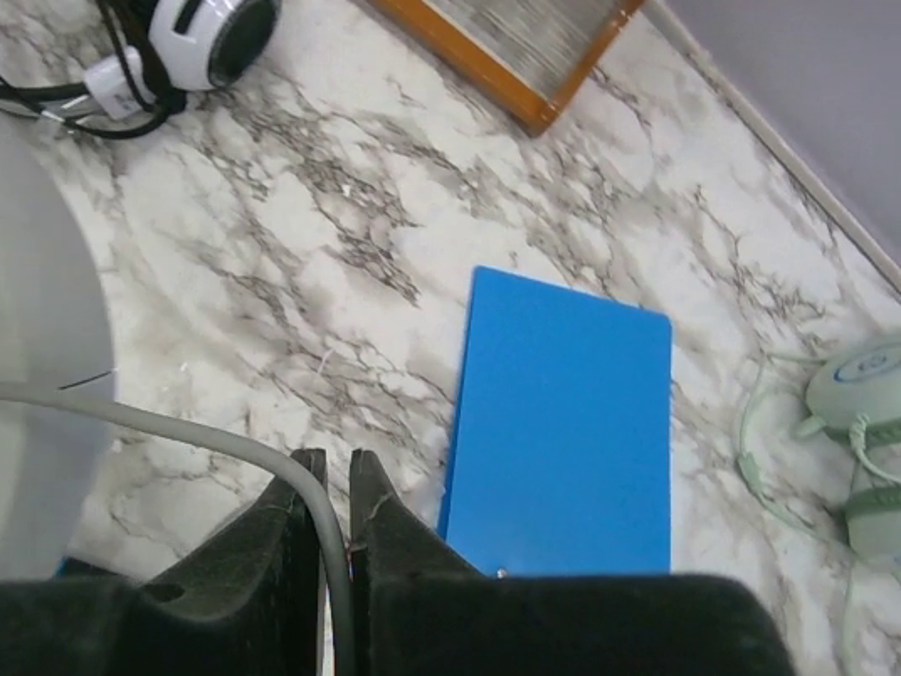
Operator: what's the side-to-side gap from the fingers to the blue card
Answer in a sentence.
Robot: It's 14.2 centimetres to the right.
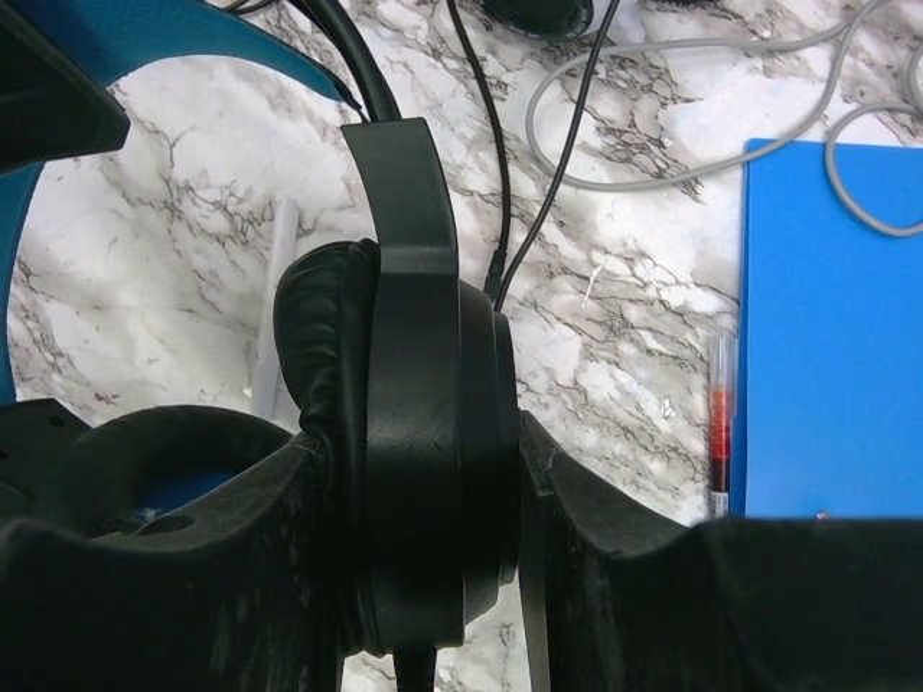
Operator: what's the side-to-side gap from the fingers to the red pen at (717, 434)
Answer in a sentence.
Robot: It's 14.3 centimetres to the right.
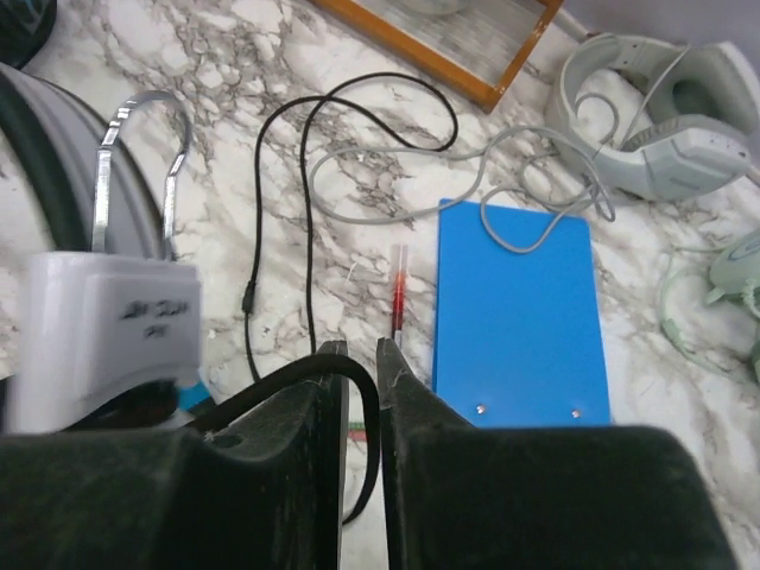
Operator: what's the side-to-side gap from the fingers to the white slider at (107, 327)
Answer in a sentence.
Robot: It's 4.8 centimetres to the left.
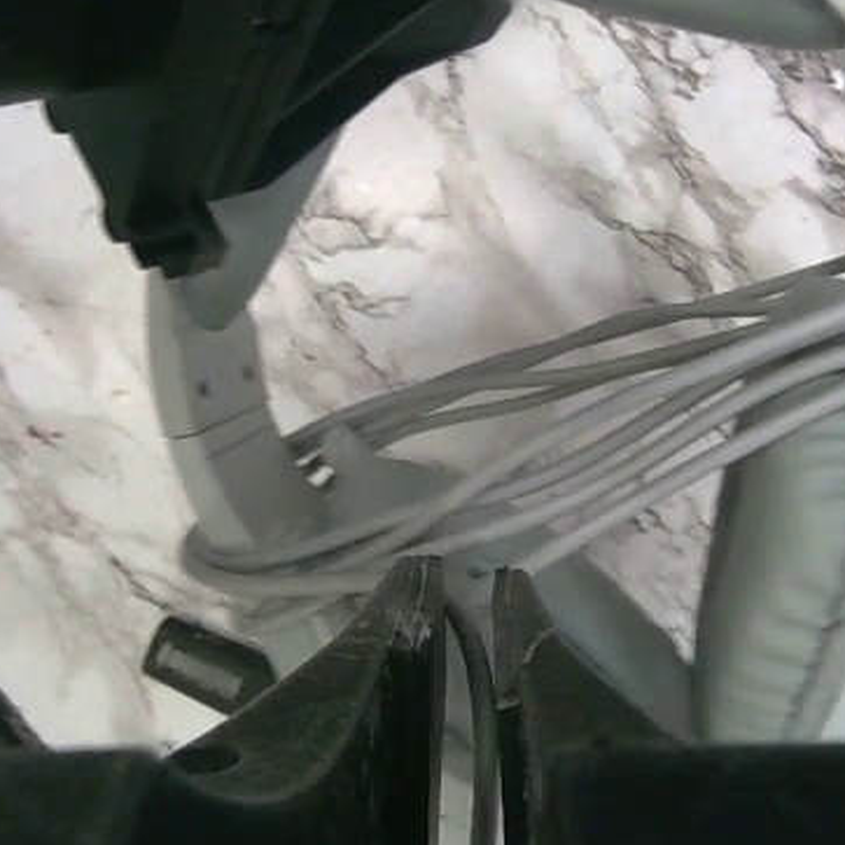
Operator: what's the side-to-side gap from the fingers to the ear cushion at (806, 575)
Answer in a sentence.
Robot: It's 5.8 centimetres to the right.
